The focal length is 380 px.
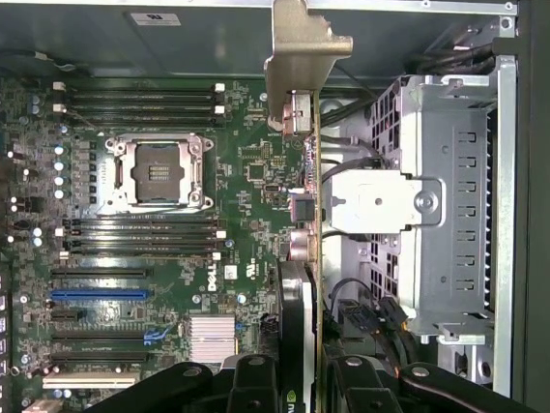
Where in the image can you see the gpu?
(297,311)

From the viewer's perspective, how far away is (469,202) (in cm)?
29.0

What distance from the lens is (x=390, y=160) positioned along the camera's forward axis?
31.6cm

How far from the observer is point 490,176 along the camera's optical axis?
29.0 centimetres

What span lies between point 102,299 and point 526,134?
1.208 feet

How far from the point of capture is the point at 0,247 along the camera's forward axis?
36.2cm

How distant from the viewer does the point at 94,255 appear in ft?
1.19

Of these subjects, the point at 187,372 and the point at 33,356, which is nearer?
the point at 187,372

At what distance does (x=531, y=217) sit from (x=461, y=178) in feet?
0.24

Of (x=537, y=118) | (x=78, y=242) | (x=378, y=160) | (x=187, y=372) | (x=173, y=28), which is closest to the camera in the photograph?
(x=187, y=372)

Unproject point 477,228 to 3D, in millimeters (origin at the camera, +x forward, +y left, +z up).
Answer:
(290, -156, -17)

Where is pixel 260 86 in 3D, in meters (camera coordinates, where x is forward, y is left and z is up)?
(0.370, 0.014, 0.115)

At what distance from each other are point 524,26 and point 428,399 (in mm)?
231

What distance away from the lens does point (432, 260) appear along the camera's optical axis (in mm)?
289

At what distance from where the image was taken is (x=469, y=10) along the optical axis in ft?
0.74

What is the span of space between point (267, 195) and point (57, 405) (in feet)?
0.93

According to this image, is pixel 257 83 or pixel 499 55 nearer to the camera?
pixel 499 55

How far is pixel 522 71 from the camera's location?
0.22 m
